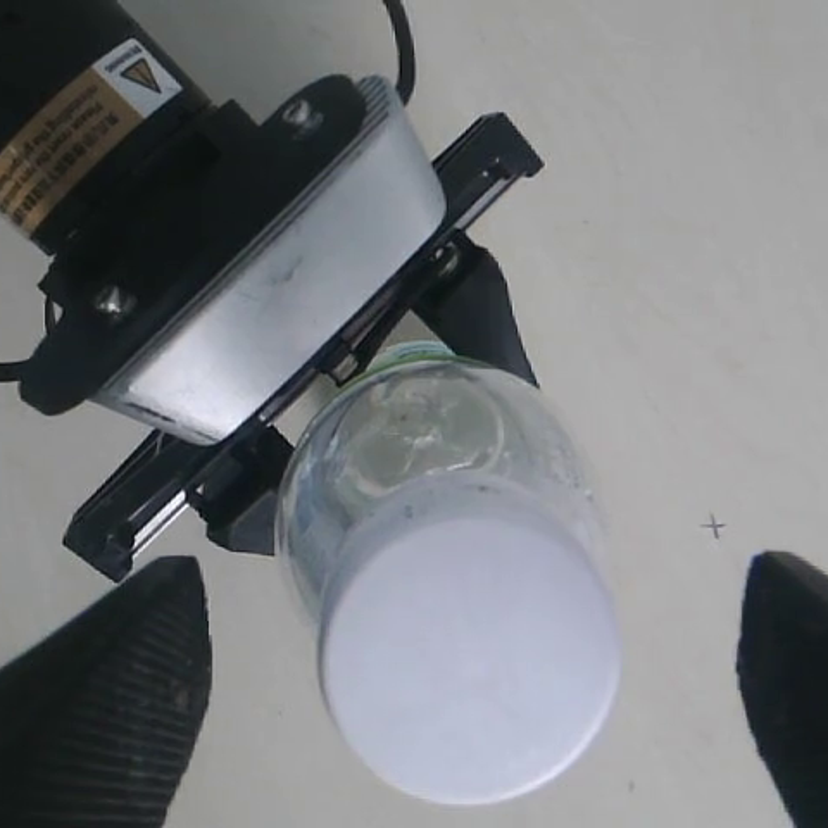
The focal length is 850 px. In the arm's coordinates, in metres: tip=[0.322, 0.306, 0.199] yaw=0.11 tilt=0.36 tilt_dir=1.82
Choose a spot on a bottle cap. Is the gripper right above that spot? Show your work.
Bottle cap: pixel (468, 663)
Where the gripper would land: (480, 621)
Error right in the image ≈ -0.001 m
Error up in the image ≈ -0.004 m
Image right, in the arm's axes = (cos(yaw), sin(yaw)) = (cos(0.11), sin(0.11)) = (0.994, 0.110)
Image up, in the arm's axes = (-sin(yaw), cos(yaw)) = (-0.110, 0.994)
Move = error right × image right + error up × image up = -0.001 × (0.994, 0.110) + (-0.004) × (-0.110, 0.994) = (-0.001, -0.004) m
Goal = tip + move = (0.322, 0.306) + (-0.001, -0.004) = (0.321, 0.302) m
Length of the move = √((-0.001)² + (-0.004)²) = 0.004 m
Lined up (within 0.02 m)? 0.004 < 0.02, so yes
